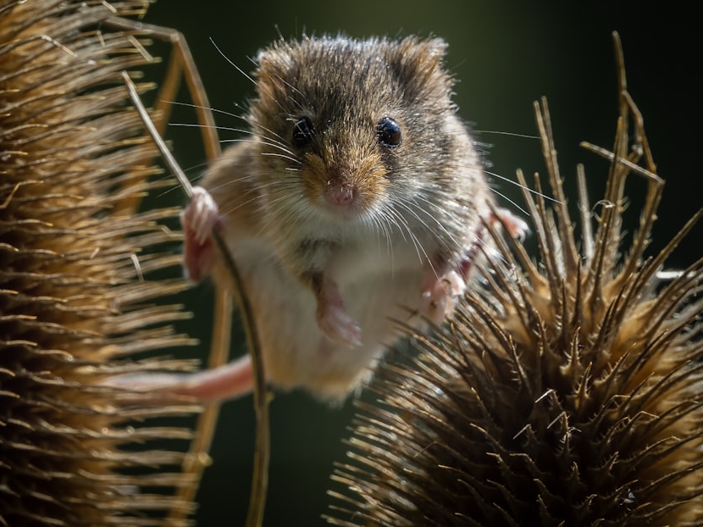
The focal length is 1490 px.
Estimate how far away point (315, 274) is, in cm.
17.5
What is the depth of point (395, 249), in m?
0.174
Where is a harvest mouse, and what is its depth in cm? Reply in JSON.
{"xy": [341, 209], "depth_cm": 15.9}
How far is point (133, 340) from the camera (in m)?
0.195
